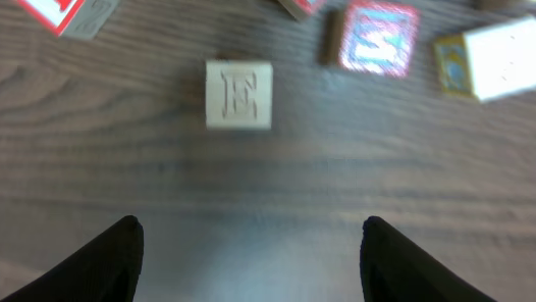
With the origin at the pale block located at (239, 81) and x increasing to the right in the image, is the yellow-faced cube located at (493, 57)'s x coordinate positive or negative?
Positive.

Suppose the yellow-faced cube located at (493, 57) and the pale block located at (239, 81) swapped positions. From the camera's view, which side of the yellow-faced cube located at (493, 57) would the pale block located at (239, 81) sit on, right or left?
Right.

